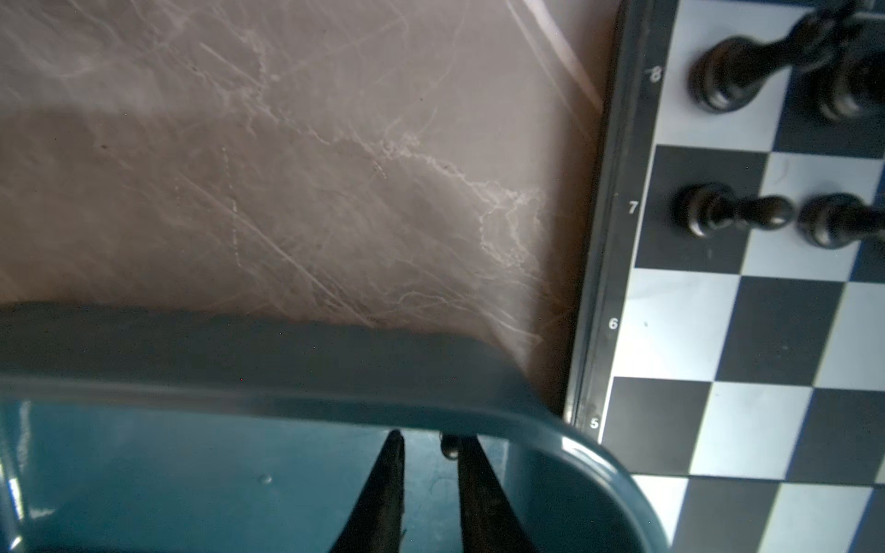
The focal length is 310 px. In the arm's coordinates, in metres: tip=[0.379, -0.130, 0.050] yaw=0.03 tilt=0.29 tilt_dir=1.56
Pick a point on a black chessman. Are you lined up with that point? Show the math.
Black chessman: at (711, 208)
Going straight down, the gripper lands at: (427, 387)
Gap right in the image: about 0.082 m
Gap up in the image: about 0.068 m
Image right, in the arm's axes = (cos(yaw), sin(yaw)) = (cos(0.03), sin(0.03)) = (1.000, 0.030)
Image up, in the arm's axes = (-sin(yaw), cos(yaw)) = (-0.030, 1.000)
Move = gap right * image right + gap up * image up = 0.082 * (1.000, 0.030) + 0.068 * (-0.030, 1.000) = (0.080, 0.070) m
New position = tip + move = (0.379, -0.130) + (0.080, 0.070) = (0.459, -0.060) m
Distance to move = sqrt(0.080^2 + 0.070^2) = 0.106 m
Lined up (within 0.02 m)? 0.106 >= 0.02, so no
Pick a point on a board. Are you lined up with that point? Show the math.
Board: at (726, 386)
Going straight down, the gripper lands at: (427, 387)
Gap right in the image: about 0.104 m
Gap up in the image: about 0.011 m
Image right, in the arm's axes = (cos(yaw), sin(yaw)) = (cos(0.03), sin(0.03)) = (1.000, 0.030)
Image up, in the arm's axes = (-sin(yaw), cos(yaw)) = (-0.030, 1.000)
Move = gap right * image right + gap up * image up = 0.104 * (1.000, 0.030) + 0.011 * (-0.030, 1.000) = (0.104, 0.014) m
New position = tip + move = (0.379, -0.130) + (0.104, 0.014) = (0.483, -0.116) m
Distance to move = sqrt(0.104^2 + 0.014^2) = 0.105 m
Lined up (within 0.02 m)? 0.105 >= 0.02, so no
